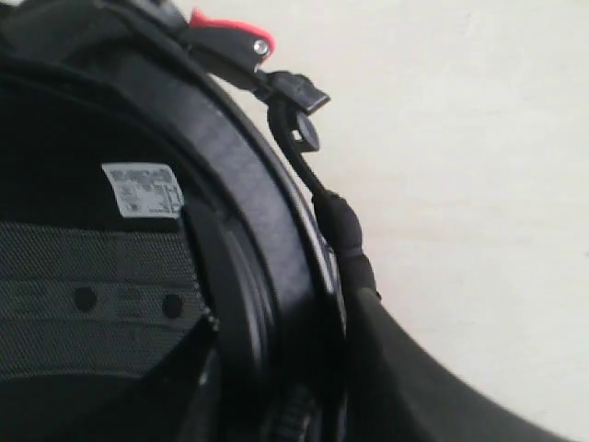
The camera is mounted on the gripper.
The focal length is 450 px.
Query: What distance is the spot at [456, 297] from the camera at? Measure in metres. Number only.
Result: 0.226
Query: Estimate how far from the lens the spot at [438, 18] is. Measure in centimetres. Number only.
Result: 22.1
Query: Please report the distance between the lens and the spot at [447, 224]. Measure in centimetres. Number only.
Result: 22.5
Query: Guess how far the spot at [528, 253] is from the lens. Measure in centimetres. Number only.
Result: 21.7
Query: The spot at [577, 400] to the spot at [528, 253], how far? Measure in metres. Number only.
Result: 0.072
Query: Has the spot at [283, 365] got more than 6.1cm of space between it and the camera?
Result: yes
